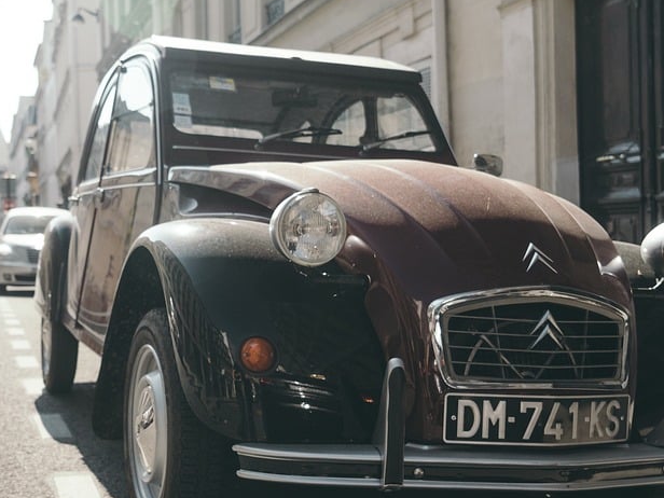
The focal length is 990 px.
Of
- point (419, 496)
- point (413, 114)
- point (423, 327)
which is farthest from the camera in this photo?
point (413, 114)

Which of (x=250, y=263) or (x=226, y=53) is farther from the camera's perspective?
(x=226, y=53)

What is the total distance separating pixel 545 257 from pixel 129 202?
2.07m

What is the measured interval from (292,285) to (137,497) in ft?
3.37

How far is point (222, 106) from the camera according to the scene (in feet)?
14.5

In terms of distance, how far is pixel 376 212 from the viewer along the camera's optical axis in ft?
9.88

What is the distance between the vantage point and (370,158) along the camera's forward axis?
4.53 m

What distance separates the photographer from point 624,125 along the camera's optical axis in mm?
10308

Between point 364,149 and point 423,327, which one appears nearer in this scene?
point 423,327

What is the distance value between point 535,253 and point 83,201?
3.14 m

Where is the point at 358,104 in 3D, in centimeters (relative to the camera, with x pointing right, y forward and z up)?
(11, 472, 67)

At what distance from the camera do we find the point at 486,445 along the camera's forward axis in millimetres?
2650

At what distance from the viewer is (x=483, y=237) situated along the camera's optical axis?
2.89m

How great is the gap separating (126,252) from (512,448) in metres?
2.07

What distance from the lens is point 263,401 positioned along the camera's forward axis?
8.71ft

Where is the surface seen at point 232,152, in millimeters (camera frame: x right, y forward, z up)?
(-429, 4250, 413)

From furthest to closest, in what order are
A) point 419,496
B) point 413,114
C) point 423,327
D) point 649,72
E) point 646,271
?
point 649,72, point 413,114, point 419,496, point 646,271, point 423,327

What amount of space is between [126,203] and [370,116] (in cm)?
121

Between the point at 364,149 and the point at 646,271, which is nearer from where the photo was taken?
the point at 646,271

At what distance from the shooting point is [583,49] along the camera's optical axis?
10.9 metres

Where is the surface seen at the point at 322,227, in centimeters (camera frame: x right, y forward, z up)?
(-3, 281, 6)

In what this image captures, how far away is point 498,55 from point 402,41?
2390 millimetres

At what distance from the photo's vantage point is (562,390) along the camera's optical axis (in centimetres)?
275
